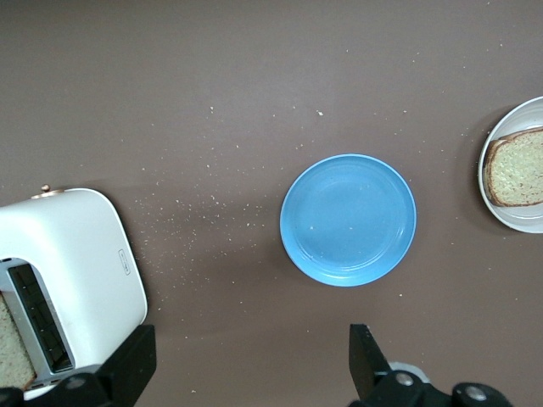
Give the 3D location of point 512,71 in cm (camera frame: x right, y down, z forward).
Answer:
(34.1, -19.4, 46.6)

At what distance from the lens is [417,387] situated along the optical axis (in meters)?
0.10

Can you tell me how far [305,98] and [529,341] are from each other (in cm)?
54.6

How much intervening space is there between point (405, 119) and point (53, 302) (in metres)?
0.50

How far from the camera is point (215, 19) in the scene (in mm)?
445

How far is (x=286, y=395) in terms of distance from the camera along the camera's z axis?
55.7 centimetres

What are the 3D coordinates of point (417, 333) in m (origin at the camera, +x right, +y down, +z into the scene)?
(0.236, 0.210, 0.541)

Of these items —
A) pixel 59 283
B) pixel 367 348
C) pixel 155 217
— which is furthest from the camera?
pixel 155 217

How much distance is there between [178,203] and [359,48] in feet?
1.12

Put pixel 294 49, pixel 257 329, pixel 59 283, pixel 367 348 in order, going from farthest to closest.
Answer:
pixel 257 329 > pixel 294 49 > pixel 59 283 > pixel 367 348

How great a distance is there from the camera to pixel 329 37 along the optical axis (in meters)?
0.45

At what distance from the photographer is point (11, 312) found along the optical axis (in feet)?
1.15

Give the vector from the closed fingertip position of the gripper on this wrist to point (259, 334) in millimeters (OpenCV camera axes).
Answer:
(-14, 145, 370)

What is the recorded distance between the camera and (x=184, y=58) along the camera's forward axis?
0.45 meters

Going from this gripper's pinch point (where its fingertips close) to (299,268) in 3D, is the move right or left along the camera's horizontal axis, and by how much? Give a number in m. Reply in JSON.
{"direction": "right", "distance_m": 0.047}

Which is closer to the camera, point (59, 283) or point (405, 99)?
point (59, 283)

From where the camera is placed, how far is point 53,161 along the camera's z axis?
0.47 metres

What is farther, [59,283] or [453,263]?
[453,263]

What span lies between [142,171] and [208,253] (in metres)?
0.16

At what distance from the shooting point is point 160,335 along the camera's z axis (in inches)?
20.87

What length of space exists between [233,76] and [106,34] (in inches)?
7.14

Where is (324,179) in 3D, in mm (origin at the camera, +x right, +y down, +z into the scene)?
(73, -40, 479)

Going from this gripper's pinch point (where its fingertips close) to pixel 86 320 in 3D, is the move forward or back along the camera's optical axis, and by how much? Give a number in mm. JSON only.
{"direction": "forward", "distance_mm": 194}

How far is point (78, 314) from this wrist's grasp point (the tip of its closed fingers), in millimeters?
281

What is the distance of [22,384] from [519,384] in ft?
2.40

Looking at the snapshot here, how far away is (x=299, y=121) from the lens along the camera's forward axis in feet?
1.55
